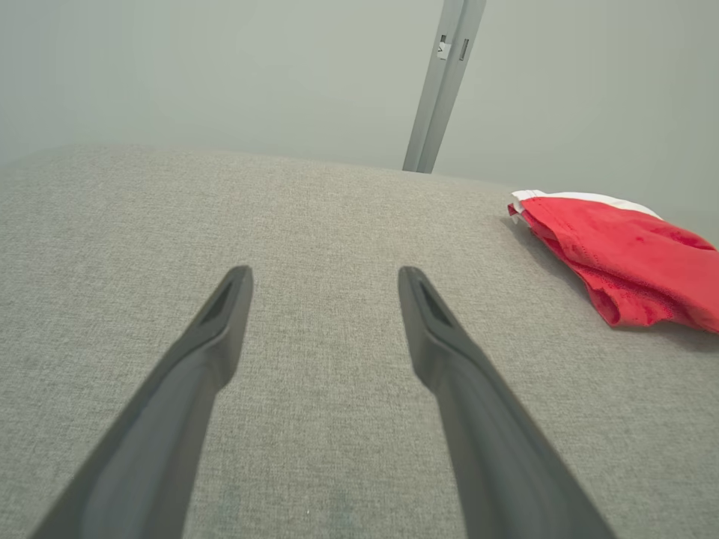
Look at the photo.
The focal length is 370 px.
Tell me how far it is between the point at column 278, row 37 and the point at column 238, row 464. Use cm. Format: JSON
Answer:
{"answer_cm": 66.1}
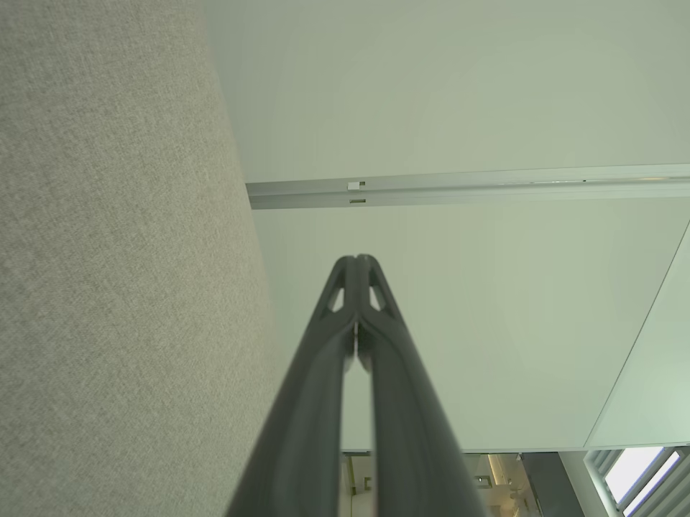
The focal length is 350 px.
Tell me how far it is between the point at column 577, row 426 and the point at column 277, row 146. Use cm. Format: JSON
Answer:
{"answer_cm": 117.0}
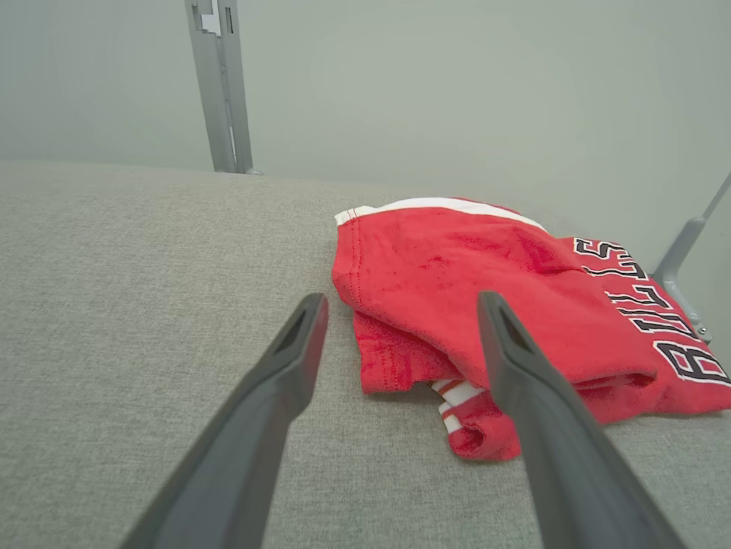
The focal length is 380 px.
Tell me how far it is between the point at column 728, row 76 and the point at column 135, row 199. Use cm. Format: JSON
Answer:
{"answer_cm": 89.6}
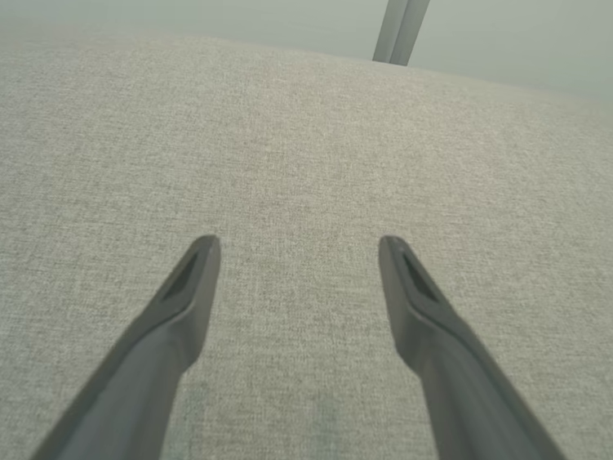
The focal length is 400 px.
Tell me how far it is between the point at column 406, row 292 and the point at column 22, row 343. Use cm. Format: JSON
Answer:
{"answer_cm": 14.1}
